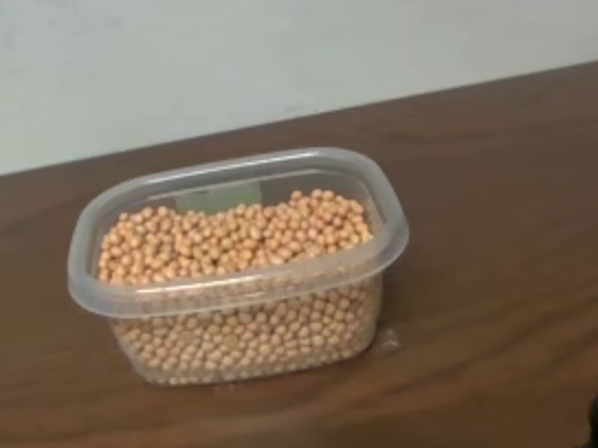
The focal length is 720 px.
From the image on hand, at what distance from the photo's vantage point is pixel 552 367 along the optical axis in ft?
1.125

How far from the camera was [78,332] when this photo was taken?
398 millimetres

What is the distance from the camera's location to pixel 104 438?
0.328 metres

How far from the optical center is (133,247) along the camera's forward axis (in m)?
0.360

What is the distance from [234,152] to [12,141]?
191 mm

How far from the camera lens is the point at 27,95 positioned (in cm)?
56.9

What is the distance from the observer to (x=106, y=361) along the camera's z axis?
0.375 meters

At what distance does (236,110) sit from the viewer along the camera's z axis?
0.613m

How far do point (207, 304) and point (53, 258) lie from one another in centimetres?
21.6

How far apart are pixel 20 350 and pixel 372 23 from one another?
1.255 feet

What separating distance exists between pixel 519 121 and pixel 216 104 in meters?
0.240

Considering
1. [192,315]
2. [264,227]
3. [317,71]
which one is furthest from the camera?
[317,71]

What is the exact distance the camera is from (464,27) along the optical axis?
2.023 ft

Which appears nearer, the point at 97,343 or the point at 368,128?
the point at 97,343

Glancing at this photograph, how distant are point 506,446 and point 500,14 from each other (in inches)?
16.35

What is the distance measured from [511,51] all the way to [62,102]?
1.250 feet

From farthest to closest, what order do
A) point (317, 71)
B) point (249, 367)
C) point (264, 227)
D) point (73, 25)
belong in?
point (317, 71)
point (73, 25)
point (264, 227)
point (249, 367)

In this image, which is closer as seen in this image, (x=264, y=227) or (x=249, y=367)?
(x=249, y=367)

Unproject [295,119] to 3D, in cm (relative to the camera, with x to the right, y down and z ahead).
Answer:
(-0.5, -9.0, 62.6)

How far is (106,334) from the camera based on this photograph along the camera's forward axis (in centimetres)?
39.6

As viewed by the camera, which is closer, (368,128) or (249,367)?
(249,367)

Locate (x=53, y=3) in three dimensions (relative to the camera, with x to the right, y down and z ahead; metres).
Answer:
(-0.191, -0.172, 0.538)

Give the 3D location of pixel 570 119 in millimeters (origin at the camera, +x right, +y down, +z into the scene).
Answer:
(199, -77, 563)
